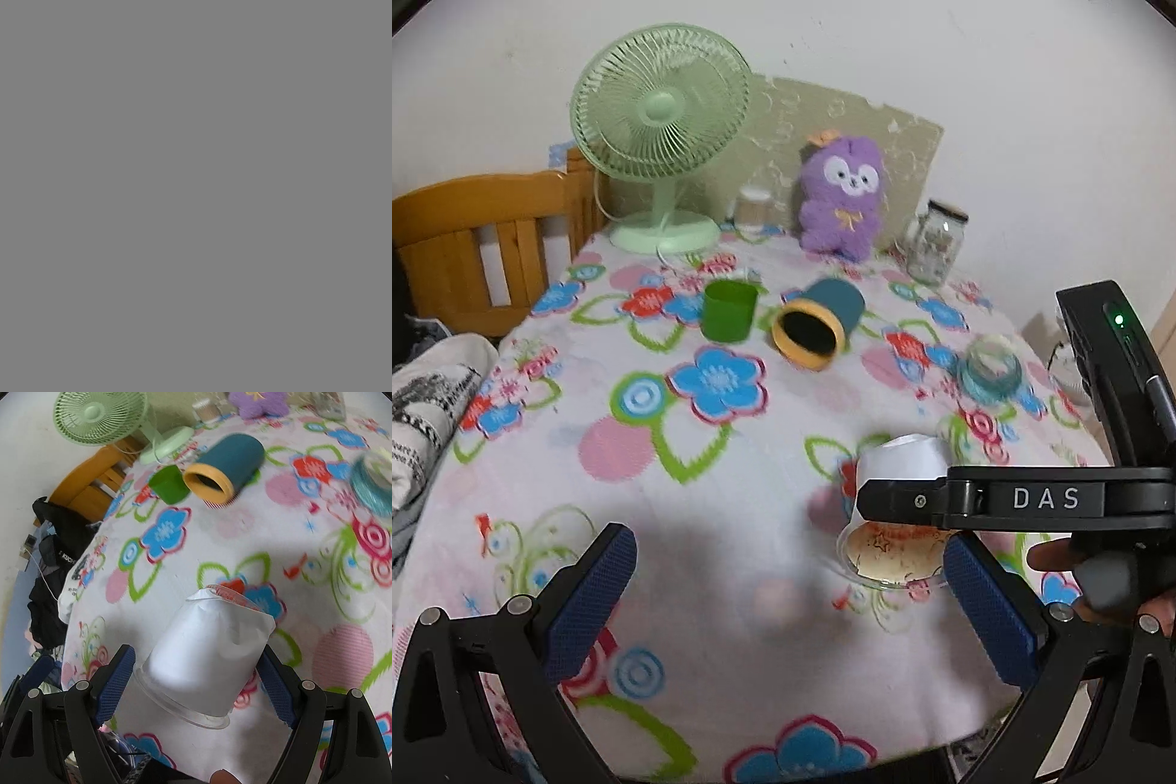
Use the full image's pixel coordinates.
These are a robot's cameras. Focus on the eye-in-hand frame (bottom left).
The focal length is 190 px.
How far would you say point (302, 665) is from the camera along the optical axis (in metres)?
0.120

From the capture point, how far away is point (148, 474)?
363 millimetres

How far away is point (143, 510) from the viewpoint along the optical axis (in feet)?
0.999

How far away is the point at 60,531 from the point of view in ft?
2.264

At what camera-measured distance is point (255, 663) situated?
0.095 meters

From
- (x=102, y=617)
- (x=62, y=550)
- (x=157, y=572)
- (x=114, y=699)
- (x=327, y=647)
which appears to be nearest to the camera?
(x=114, y=699)

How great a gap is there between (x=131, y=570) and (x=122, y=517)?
0.155 metres

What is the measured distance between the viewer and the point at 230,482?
0.181m

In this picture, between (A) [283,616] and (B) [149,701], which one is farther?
(B) [149,701]

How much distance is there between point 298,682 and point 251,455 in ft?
0.793

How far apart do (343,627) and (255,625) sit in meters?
0.089

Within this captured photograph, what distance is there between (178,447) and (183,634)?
45.5 cm

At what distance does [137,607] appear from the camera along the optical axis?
0.227 meters

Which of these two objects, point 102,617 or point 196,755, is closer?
point 196,755

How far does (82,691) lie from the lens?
0.061 metres

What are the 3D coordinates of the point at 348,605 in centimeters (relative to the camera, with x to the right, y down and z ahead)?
(12.6, 1.3, 11.5)

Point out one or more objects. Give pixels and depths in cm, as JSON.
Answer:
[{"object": "floral tablecloth", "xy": [287, 549], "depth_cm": 15.9}, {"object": "white label", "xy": [212, 648], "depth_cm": 8.9}]

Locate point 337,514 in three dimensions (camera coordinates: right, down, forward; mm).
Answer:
(147, -80, 141)
